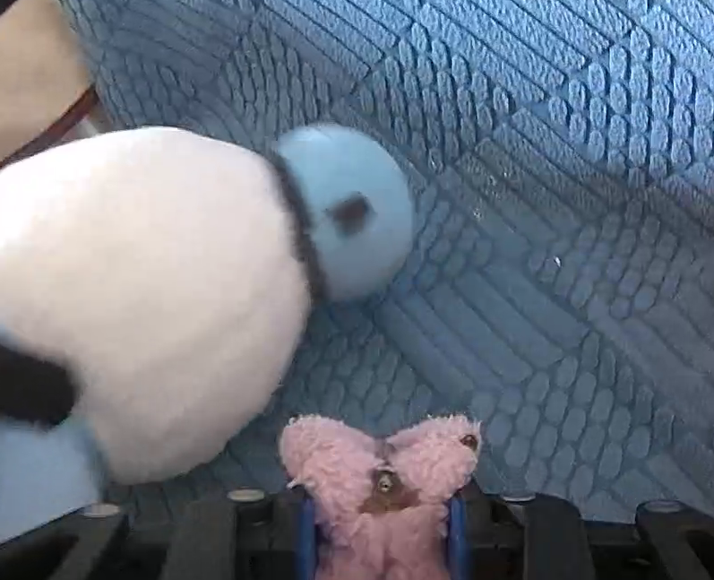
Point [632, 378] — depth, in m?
Approximately 0.200 metres.
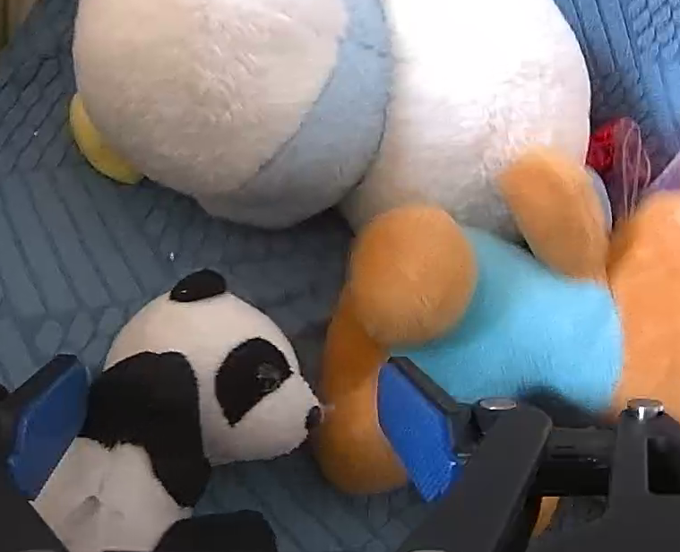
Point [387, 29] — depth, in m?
Approximately 0.201 metres.
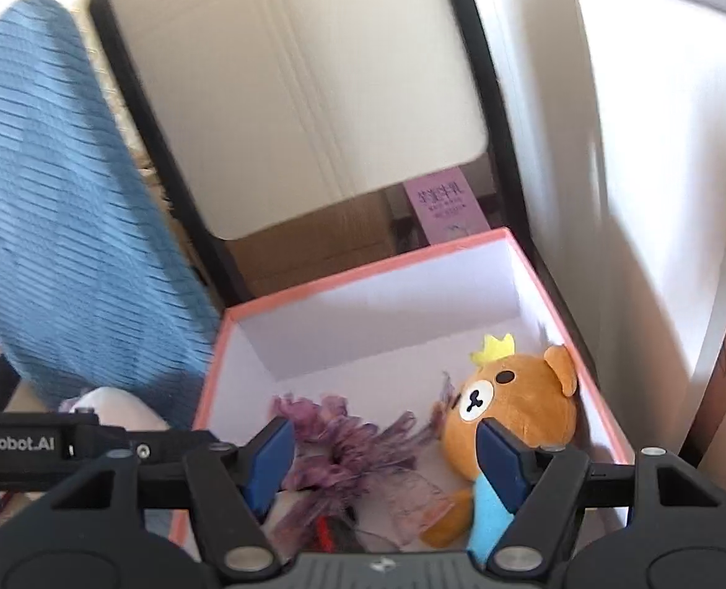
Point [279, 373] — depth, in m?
Approximately 0.487 metres.
